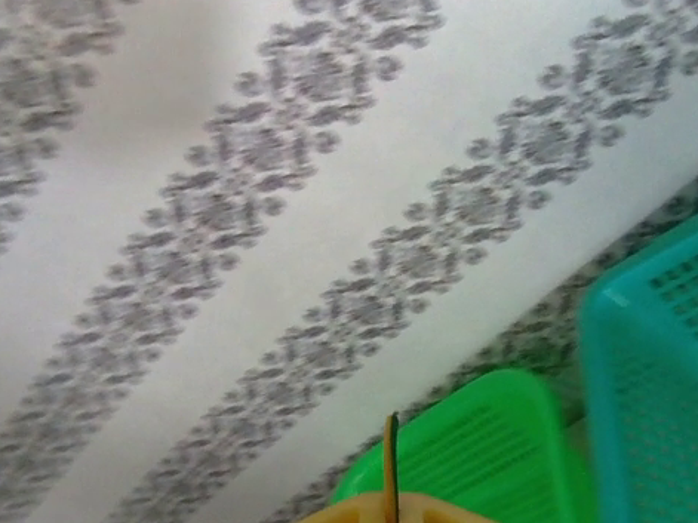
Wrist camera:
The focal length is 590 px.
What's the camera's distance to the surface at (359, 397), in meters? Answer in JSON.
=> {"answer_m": 0.503}
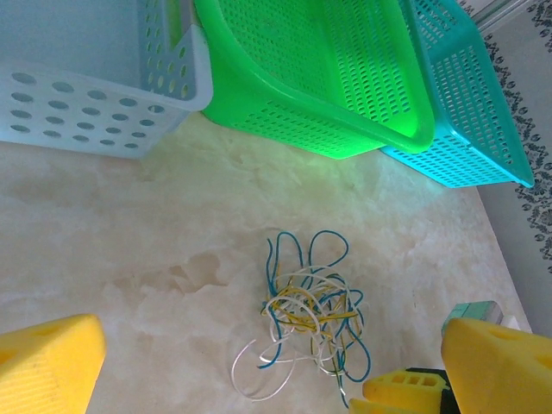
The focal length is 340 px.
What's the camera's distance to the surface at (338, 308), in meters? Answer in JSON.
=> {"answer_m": 0.294}
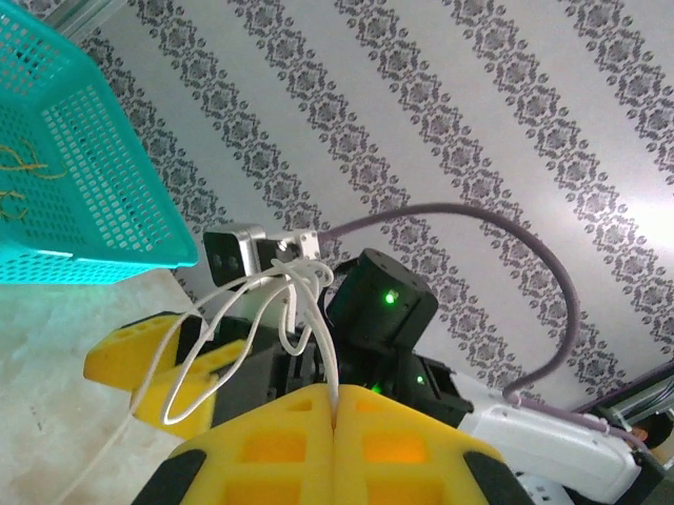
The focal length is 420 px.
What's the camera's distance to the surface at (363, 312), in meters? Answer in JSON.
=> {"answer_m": 0.298}
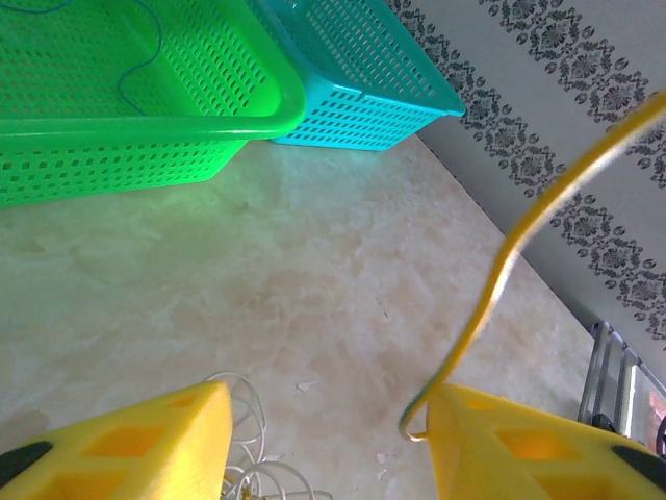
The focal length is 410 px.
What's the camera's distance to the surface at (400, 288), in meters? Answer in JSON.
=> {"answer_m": 0.394}
